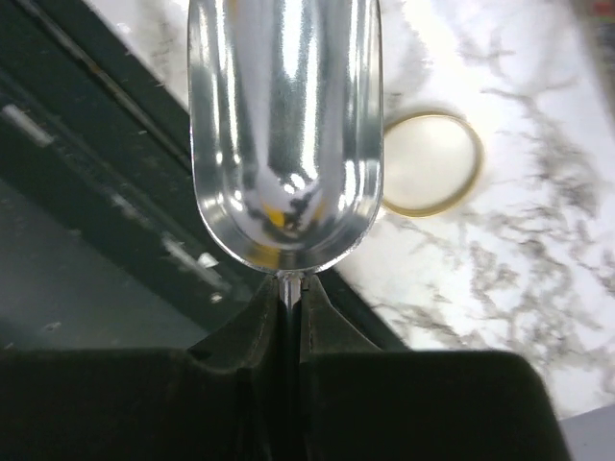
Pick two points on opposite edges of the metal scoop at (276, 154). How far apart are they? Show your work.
Physical size: about 5.8 cm
Edges: (192, 154), (381, 154)
Size in the image = 381 - 192 = 189 px
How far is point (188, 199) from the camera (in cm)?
31.8
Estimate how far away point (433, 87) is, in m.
0.262
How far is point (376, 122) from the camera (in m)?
0.117
